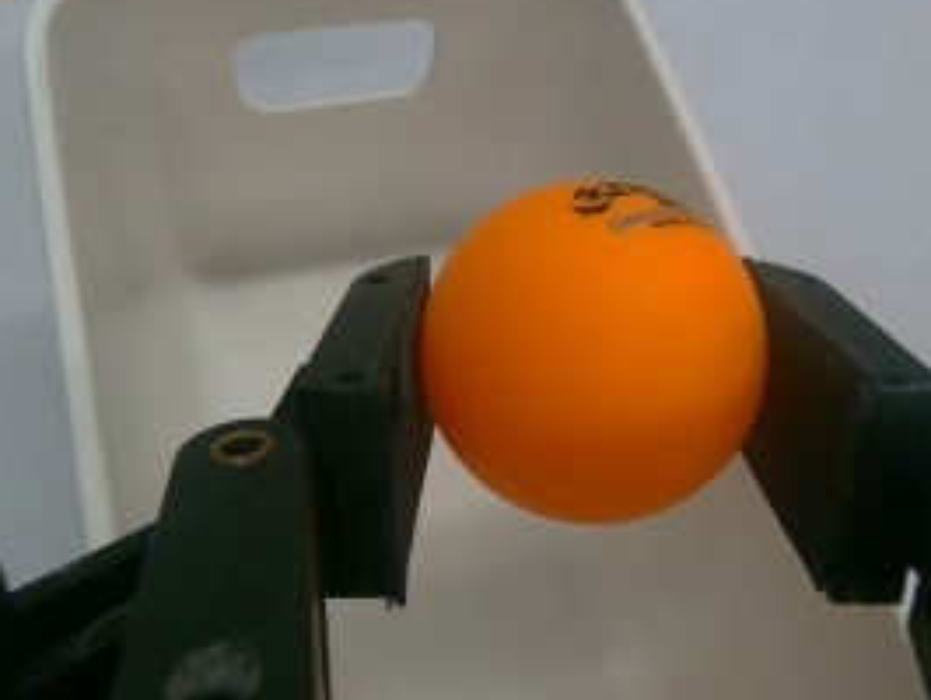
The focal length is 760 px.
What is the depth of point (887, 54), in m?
0.285
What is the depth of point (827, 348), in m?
0.077
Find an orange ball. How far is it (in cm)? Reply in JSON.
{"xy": [593, 330], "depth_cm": 6.7}
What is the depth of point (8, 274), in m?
0.194
